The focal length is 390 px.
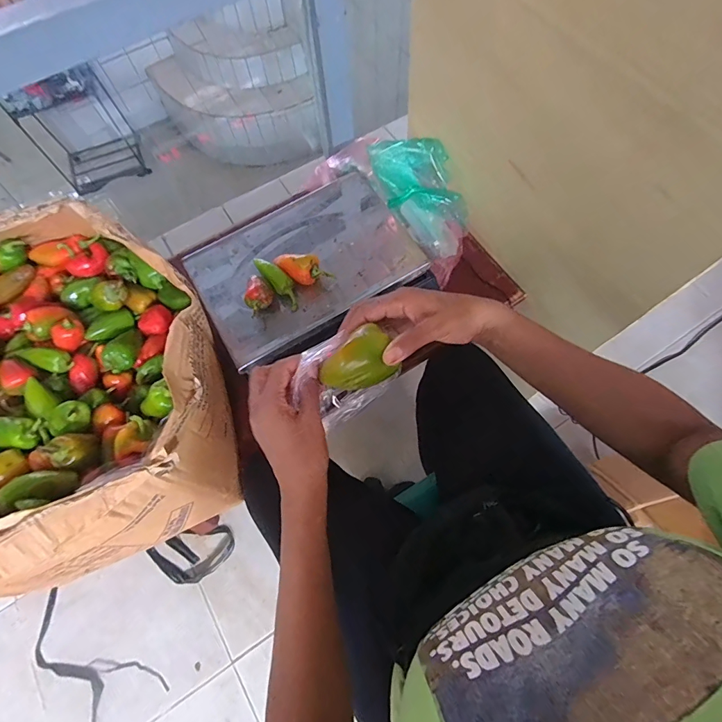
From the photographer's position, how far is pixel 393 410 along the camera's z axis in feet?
3.296

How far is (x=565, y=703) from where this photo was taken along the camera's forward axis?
21.7cm

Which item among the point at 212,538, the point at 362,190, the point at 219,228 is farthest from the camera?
the point at 219,228

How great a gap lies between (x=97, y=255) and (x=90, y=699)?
38.43 inches

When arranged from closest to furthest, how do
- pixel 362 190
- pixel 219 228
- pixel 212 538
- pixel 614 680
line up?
pixel 614 680 → pixel 362 190 → pixel 212 538 → pixel 219 228

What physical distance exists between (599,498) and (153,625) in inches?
39.14

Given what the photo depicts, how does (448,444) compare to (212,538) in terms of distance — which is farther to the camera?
(212,538)

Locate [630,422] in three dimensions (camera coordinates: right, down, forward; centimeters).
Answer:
(26.2, 6.0, 38.1)

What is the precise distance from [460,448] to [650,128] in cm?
48.8

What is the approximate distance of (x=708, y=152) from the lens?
355 mm

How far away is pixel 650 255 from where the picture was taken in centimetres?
46.3

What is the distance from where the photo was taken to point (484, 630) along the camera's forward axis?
267mm

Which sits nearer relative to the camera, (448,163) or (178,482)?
(178,482)

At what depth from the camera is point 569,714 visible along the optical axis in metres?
0.212

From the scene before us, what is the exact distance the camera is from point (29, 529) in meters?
0.377

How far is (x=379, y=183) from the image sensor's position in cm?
70.4

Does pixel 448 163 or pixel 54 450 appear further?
pixel 448 163

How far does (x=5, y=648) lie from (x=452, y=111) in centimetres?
151.8

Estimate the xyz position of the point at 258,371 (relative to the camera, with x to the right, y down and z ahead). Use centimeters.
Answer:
(-10.3, 1.1, 39.3)

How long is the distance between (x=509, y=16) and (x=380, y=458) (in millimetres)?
860

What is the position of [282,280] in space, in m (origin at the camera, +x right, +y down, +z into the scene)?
(-0.116, -0.120, 0.581)

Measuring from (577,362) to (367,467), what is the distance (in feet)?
2.276

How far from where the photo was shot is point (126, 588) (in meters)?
0.932
